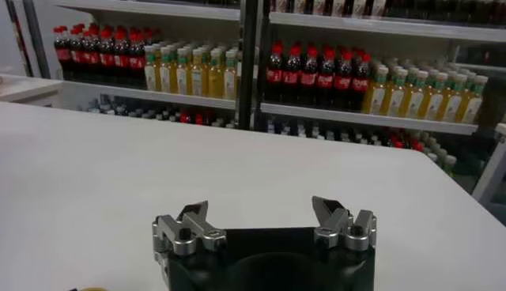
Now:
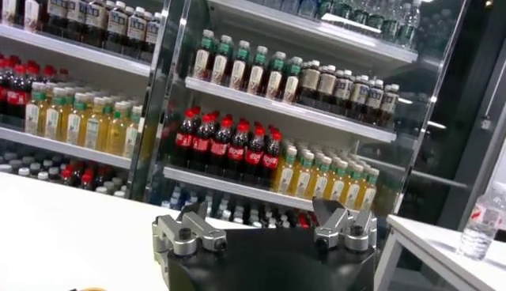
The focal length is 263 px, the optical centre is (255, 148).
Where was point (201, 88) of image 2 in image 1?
[285, 22]
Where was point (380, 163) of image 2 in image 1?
[489, 68]
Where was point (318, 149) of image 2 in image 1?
[410, 64]
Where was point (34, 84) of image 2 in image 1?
[146, 48]
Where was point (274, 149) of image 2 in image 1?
[364, 71]
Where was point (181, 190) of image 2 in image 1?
[273, 122]
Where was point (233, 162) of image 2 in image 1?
[323, 90]
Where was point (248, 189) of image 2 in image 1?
[339, 114]
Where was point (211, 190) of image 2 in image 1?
[302, 119]
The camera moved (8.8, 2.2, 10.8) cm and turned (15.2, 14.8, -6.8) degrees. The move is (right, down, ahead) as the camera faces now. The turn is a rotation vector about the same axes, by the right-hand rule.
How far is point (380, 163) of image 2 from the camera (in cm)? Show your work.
Same point in image 1: (489, 68)
Lens distortion: small
With the camera's turn undone = (489, 68) rotated by (-15.2, -14.8, 6.8) degrees = (386, 166)
Disparity in x = 386 − 380 = 6 px, too small to triangulate
Estimated depth ≈ 115.2 cm
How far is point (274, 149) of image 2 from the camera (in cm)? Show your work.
Same point in image 1: (364, 71)
Lens distortion: small
With the camera's turn undone = (364, 71) rotated by (-15.2, -14.8, 6.8) degrees = (292, 154)
Disparity in x = 292 − 274 = 18 px
Pixels from centre = 292 − 255 = 37 px
Depth = (focal length × move right − pixels from centre × move ahead) ÷ disparity = (263 × 8.8 − 37 × 10.8) ÷ 18 = (2314.4 − 399.6) ÷ 18 = 1914.8 ÷ 18 = 106.4 cm
